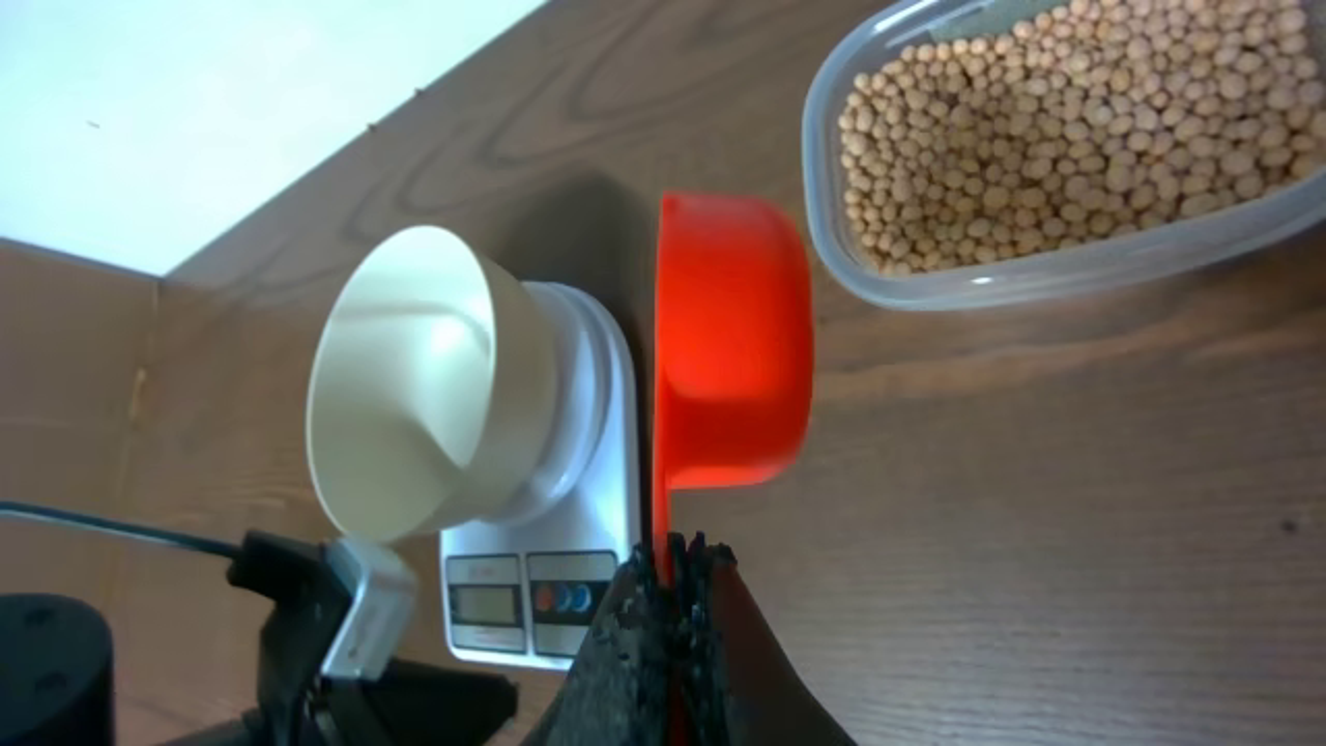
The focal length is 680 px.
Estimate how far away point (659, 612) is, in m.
0.081
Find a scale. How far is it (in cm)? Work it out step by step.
Pixel: (531, 560)
Endpoints: (498, 662), (613, 320)
Span in pixels = √((613 − 498)² + (662 − 320)²) = 361 px
Real span ≈ 20.7 cm
Depth = focal length × real span / span in pixels = 680 × 20.7 / 361 = 39.0 cm
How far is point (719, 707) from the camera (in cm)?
5.9
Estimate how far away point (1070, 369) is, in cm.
25.5
